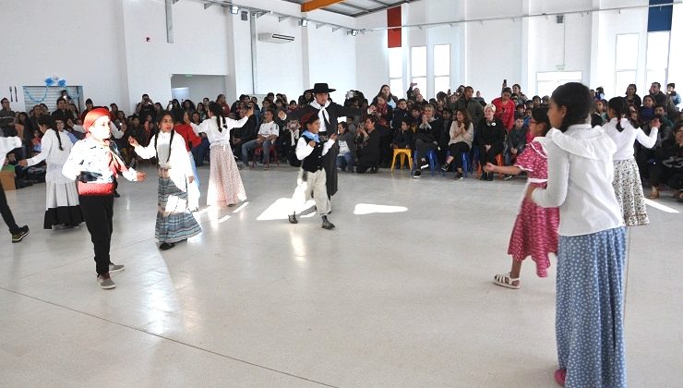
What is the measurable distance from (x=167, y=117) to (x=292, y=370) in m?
3.15

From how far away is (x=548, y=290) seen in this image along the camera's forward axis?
12.8 ft

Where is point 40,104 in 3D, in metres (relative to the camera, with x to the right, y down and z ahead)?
(-5.78, -1.71, 11.01)

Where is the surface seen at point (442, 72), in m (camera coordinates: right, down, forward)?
(3.29, -3.96, 18.70)

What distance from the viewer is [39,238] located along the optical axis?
19.5 ft

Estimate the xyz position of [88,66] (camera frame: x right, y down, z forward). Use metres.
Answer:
(-5.32, -2.69, 12.05)

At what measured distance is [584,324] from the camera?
2324 millimetres

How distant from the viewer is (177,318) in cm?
363

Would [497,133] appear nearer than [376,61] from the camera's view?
Yes

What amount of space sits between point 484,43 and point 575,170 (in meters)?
16.2

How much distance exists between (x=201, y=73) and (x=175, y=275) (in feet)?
35.5

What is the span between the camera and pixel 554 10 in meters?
16.4

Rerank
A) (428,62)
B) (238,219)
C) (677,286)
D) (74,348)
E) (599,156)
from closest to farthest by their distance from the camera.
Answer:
1. (599,156)
2. (74,348)
3. (677,286)
4. (238,219)
5. (428,62)

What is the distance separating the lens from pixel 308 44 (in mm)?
17656

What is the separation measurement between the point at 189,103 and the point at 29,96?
3.16 meters

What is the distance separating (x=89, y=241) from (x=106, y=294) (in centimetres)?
182

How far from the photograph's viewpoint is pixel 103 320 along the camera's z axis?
367cm

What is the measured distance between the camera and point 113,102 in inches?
498

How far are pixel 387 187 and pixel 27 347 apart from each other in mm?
5771

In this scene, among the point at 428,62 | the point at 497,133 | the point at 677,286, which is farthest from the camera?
the point at 428,62

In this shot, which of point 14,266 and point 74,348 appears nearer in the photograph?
point 74,348

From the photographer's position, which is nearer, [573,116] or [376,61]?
[573,116]

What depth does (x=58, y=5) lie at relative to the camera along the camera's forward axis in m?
11.4
